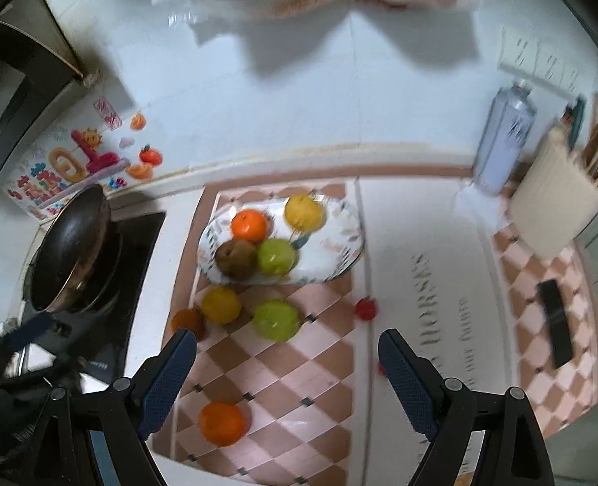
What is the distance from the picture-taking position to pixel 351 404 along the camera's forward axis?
0.280 metres

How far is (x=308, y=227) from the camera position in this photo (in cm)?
38.8

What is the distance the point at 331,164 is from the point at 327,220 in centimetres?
14.2

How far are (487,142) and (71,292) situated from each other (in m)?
0.803

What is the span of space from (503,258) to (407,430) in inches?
12.82

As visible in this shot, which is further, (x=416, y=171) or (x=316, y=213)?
(x=416, y=171)

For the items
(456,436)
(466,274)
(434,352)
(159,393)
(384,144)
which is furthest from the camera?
(384,144)

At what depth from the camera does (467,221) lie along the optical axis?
0.392 m

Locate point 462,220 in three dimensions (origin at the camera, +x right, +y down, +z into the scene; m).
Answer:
(0.298, -0.047, 0.395)

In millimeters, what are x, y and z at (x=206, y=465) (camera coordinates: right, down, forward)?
(-133, 326, 248)

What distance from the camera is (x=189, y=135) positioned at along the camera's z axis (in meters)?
0.446

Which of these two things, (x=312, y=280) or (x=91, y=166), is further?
(x=91, y=166)

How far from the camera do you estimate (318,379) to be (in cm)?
30.7

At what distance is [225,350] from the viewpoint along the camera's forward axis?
1.138ft

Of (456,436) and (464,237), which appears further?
(464,237)

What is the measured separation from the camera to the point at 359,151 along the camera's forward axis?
467 millimetres

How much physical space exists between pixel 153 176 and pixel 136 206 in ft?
0.359

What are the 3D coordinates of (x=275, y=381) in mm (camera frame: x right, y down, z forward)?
(-31, 190, 313)

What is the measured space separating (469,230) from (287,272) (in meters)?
0.332

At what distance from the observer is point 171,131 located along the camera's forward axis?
1.413ft

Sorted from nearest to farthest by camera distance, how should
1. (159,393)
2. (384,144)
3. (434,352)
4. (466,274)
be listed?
(159,393), (434,352), (466,274), (384,144)

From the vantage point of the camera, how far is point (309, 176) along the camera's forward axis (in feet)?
1.657

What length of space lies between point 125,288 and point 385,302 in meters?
0.498
